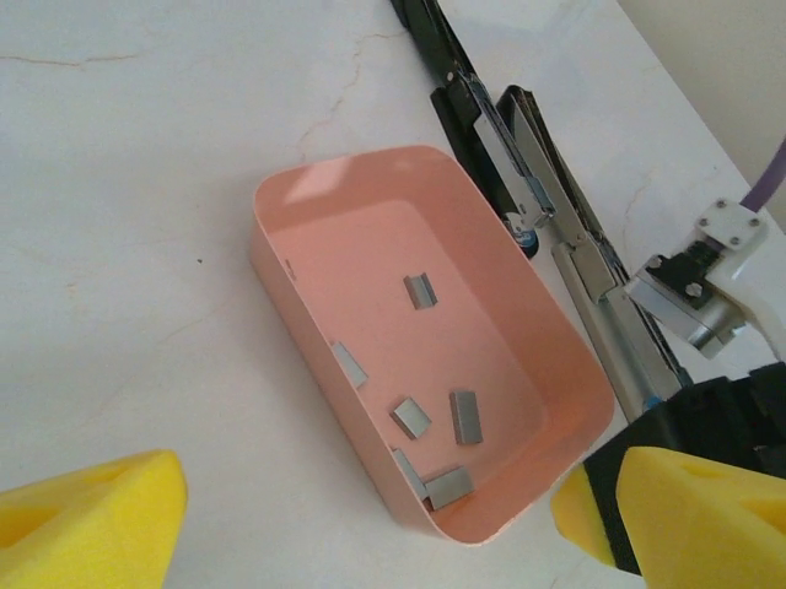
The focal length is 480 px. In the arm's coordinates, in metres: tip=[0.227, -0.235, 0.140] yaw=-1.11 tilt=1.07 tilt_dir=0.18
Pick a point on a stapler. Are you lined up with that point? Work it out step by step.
Stapler: at (540, 209)
Spot straight below the gripper: (260, 533)
Error right in the image ≈ 0.143 m
Error up in the image ≈ 0.188 m
Image right, in the arm's axes = (cos(yaw), sin(yaw)) = (cos(-1.11), sin(-1.11)) = (0.445, -0.896)
Image up, in the arm's axes = (-sin(yaw), cos(yaw)) = (0.896, 0.445)
Move = error right × image right + error up × image up = 0.143 × (0.445, -0.896) + 0.188 × (0.896, 0.445) = (0.232, -0.044) m
Goal = tip + move = (0.227, -0.235) + (0.232, -0.044) = (0.459, -0.279) m
Length of the move = √(0.232² + (-0.044)²) = 0.236 m
Lined up (within 0.02 m)? 0.236 ≥ 0.02, so no
